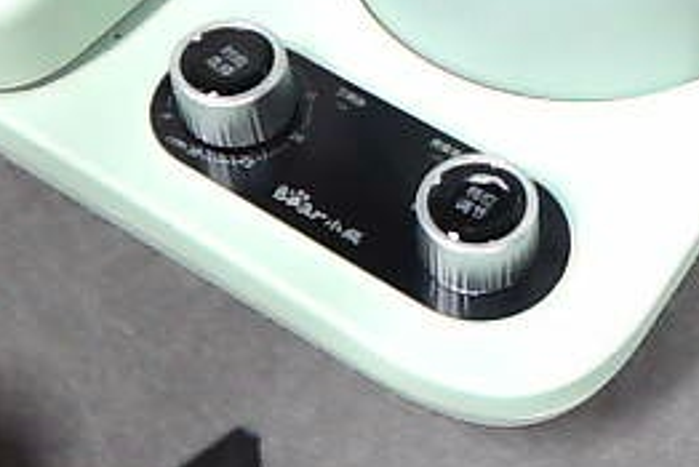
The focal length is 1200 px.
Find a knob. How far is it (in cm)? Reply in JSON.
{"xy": [476, 201], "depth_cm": 31.9}
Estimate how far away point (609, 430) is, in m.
0.360
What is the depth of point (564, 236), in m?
0.333
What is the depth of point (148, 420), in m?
0.359
